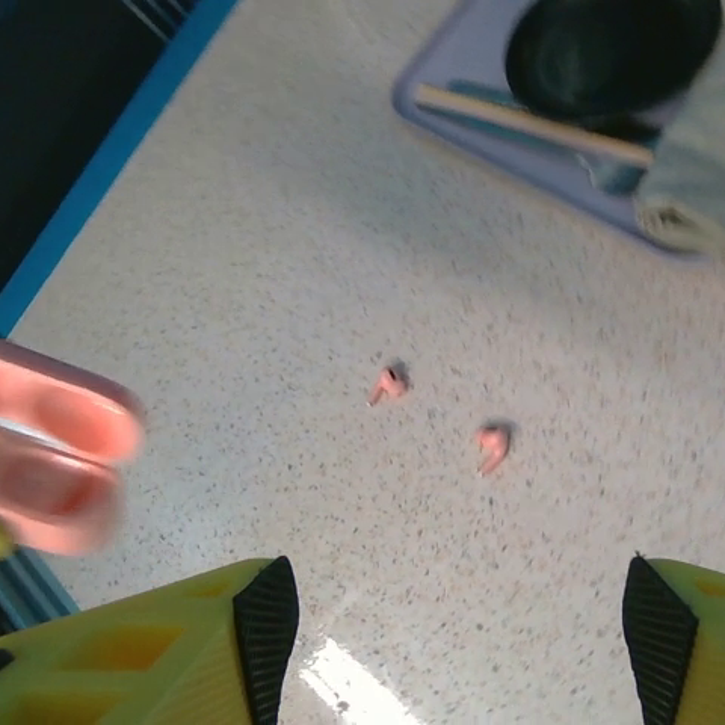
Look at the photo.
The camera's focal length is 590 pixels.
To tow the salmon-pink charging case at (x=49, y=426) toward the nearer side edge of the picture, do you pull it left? yes
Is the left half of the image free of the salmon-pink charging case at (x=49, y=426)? no
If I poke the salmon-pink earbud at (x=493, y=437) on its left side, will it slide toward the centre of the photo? no
